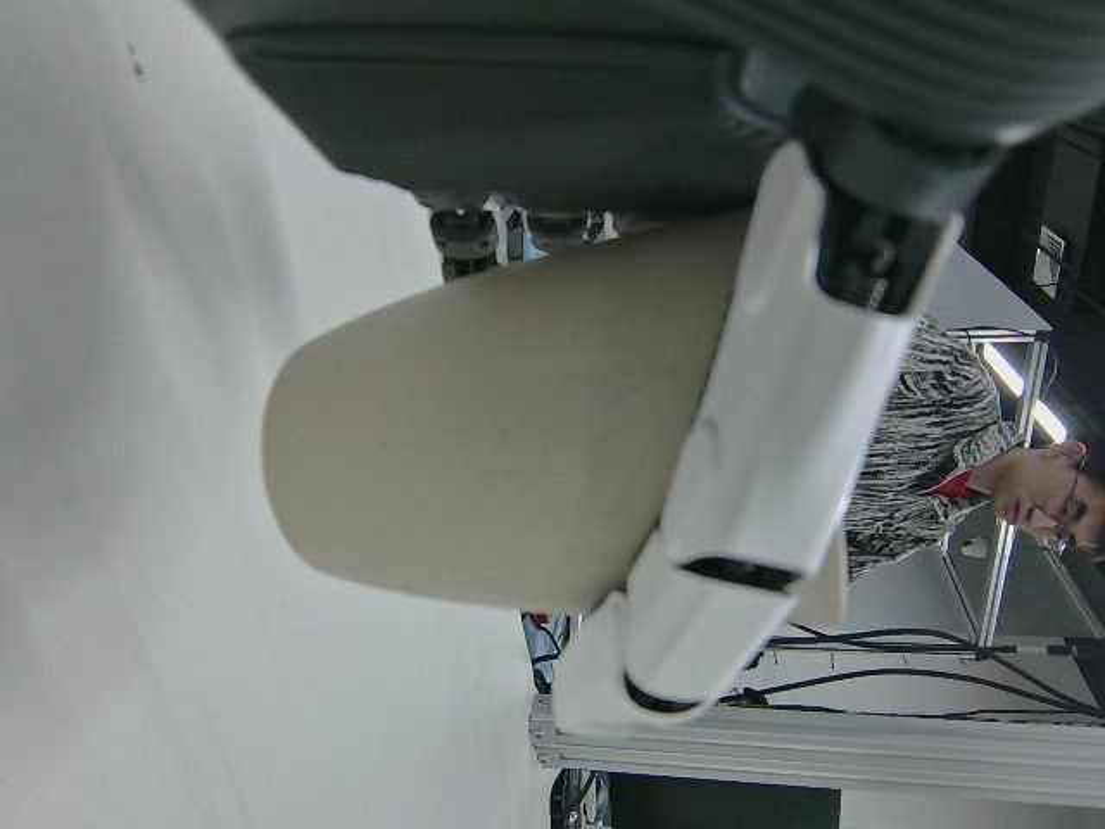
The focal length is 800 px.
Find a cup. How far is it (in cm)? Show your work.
Position in the image: (503, 468)
Edges: (488, 273), (573, 612)
Span in pixels = √((573 − 488)² + (612 − 273)²) = 349 px
Real span ≈ 5.5 cm
Distance = focal length × real span / span in pixels = 800 × 5.5 / 349 = 12.6 cm
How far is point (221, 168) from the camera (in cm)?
27.9
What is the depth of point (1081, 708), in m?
0.72
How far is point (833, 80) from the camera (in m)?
0.07
